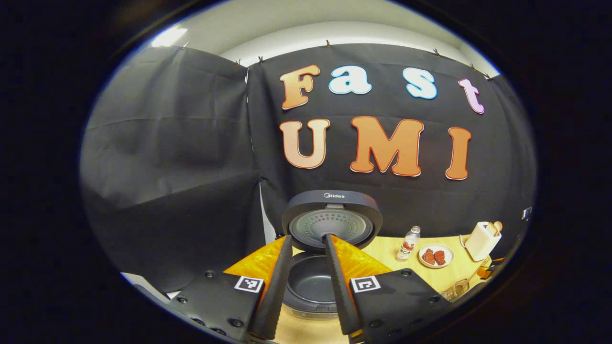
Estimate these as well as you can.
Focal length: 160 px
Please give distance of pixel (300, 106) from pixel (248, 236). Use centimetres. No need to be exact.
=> 105cm.
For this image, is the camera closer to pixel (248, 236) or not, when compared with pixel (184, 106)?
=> Nope.
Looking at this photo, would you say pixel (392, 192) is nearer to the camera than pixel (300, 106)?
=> Yep.
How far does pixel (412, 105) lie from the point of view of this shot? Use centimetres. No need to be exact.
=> 52cm.
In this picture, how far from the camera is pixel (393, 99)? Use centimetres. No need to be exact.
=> 56cm.
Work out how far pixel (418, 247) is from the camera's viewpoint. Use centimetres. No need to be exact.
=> 51cm.
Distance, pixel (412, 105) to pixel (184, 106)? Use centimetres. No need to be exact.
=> 115cm.
